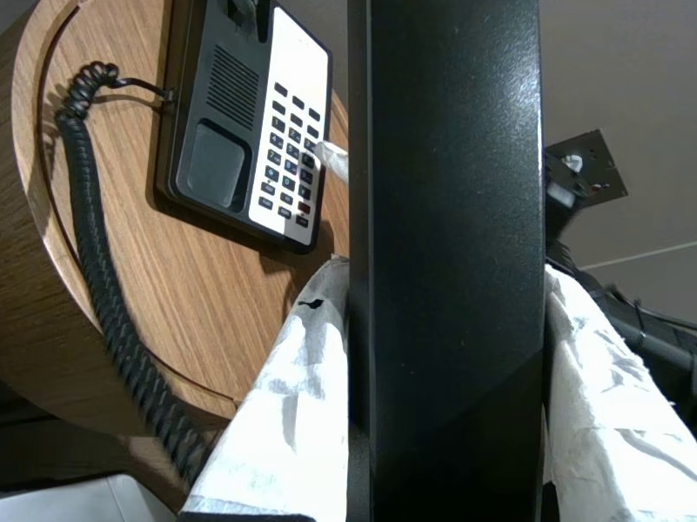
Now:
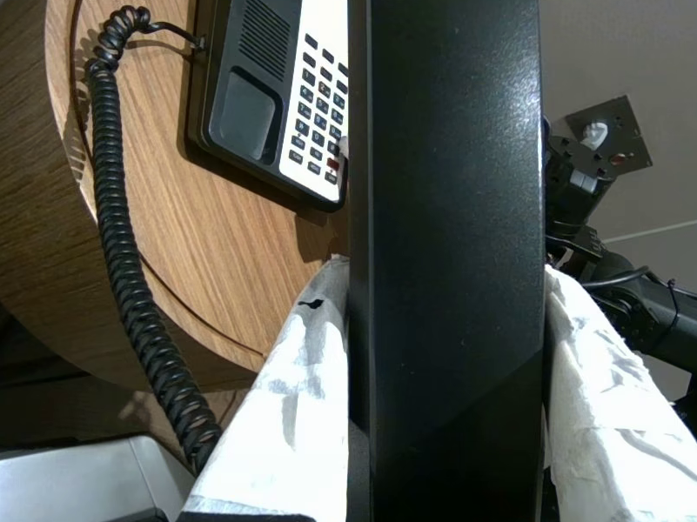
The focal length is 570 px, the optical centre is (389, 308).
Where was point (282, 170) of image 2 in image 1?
[251, 216]
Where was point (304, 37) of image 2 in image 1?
[274, 86]
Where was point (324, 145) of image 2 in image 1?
[294, 190]
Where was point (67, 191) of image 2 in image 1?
[33, 248]
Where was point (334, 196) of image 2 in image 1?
[305, 239]
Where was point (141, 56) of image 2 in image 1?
[110, 111]
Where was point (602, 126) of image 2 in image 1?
[577, 158]
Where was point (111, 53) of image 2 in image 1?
[82, 104]
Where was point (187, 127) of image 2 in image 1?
[156, 178]
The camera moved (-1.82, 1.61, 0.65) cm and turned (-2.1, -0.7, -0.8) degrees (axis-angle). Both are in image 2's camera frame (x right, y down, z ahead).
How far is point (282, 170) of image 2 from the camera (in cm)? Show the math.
Match in image 1: (251, 216)
Lens distortion: small
With the camera's turn undone = (251, 216) rotated by (2.1, 0.7, 0.8) degrees = (259, 193)
Parallax in x = 259 - 282 = -23 px
Pixels from centre = 259 - 389 = -130 px
Depth = (focal length × move right - pixels from centre × move ahead) / parallax = (570 × (-1.82) - (-130) × 0.65) / (-23) = (-1037.4 - (-84.5)) / (-23) = -952.9 / (-23) = 41.4 cm
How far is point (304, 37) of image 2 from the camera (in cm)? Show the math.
Match in image 1: (274, 86)
Lens distortion: small
With the camera's turn undone = (274, 86) rotated by (2.1, 0.7, 0.8) degrees = (283, 61)
Parallax in y = 61 - 37 = 24 px
Pixels from centre = 61 - 308 = -247 px
Depth = (focal length × move down - pixels from centre × move ahead) / parallax = (570 × 1.61 - (-247) × 0.65) / 24 = (917.7 - (-160.55)) / 24 = 1078.25 / 24 = 44.9 cm
